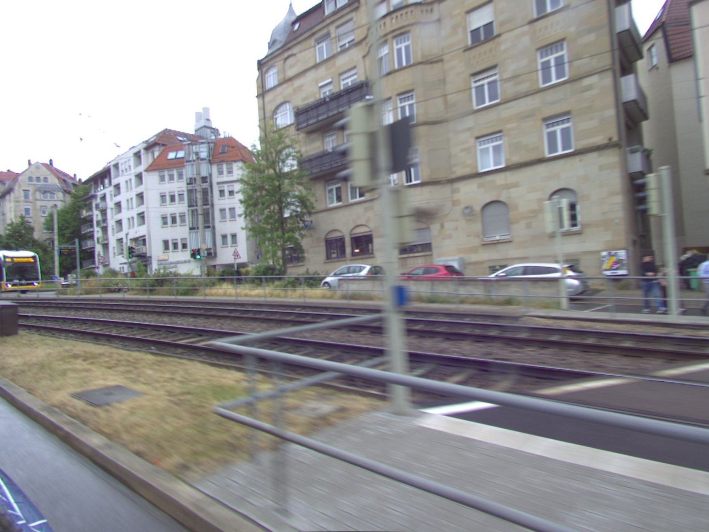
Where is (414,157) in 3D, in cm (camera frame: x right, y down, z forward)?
(58, -102, 425)

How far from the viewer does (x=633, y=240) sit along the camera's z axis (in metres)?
19.9

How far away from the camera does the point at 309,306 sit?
48.7 feet

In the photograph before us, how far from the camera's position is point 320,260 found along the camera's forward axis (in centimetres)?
3125

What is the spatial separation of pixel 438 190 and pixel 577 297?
49.5 feet

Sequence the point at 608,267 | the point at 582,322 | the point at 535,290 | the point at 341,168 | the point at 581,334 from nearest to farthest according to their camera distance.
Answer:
the point at 341,168, the point at 581,334, the point at 582,322, the point at 535,290, the point at 608,267

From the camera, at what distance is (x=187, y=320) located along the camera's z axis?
14450 millimetres

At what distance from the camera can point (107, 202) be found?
72.5 meters

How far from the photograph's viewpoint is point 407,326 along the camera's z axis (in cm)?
1148

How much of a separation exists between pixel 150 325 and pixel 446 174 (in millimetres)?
17683

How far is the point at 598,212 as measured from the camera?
1980 cm

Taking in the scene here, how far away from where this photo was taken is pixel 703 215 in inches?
1144

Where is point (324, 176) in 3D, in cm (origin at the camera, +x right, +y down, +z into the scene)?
(-208, -604, 3081)

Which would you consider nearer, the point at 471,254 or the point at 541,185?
the point at 541,185

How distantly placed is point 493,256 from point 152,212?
48220 millimetres

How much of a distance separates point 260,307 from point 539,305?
30.6 feet

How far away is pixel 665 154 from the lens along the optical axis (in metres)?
31.3

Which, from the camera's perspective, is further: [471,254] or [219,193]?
[219,193]

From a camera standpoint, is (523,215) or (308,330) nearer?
(308,330)

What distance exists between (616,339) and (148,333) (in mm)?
11043

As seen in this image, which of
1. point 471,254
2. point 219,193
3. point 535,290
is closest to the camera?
point 535,290

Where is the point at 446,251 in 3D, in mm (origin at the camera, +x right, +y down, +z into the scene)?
(5159, -783, 24771)

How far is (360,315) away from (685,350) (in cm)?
743
